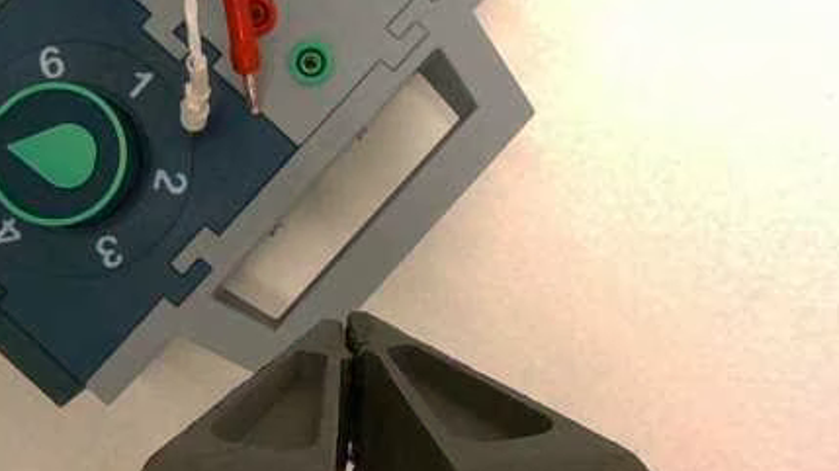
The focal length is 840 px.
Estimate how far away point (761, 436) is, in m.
0.340
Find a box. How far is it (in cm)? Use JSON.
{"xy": [4, 24], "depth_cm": 26.2}
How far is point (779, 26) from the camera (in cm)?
34.4
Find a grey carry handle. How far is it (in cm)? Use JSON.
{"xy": [464, 149], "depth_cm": 25.9}
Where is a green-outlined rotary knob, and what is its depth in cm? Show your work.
Location: (57, 153)
Endpoints: (7, 100), (42, 224)
Size in the image = √((42 − 7)² + (224 − 100)²) = 129 px
Physical size ≈ 3.7 cm
Depth = focal length × physical size / size in the image = 840 × 3.7 / 129 = 24.1 cm
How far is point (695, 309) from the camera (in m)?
0.341
